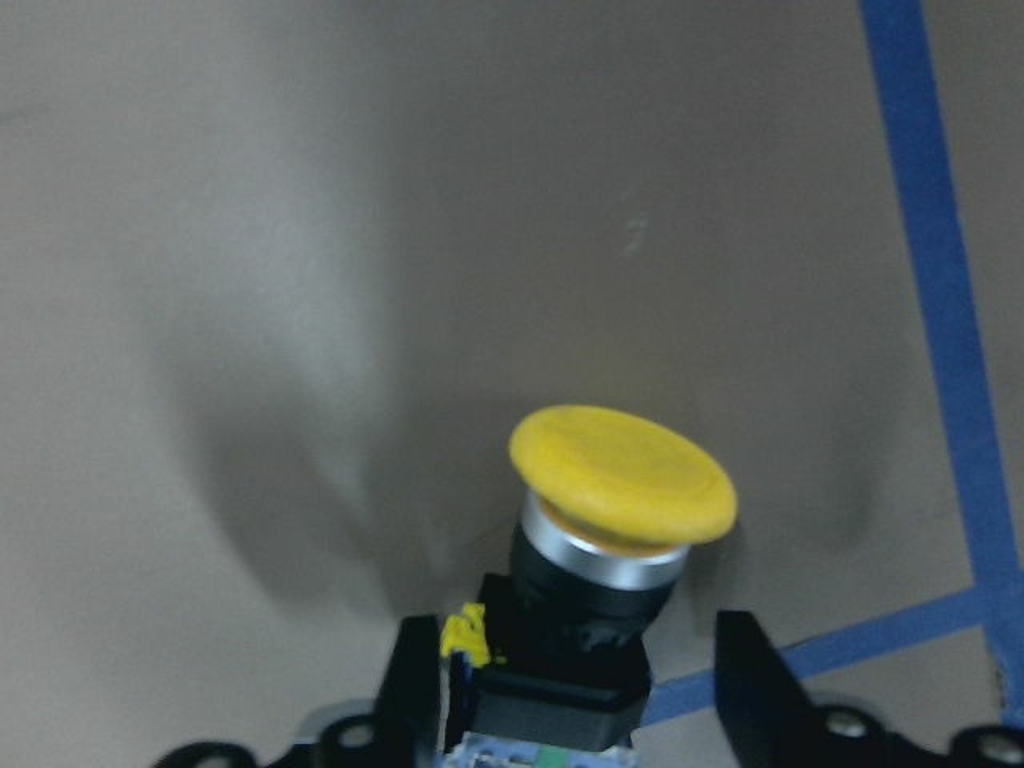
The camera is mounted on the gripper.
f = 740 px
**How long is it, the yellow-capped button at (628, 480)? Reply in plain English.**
The overall length of the yellow-capped button at (628, 480) works out to 0.043 metres.

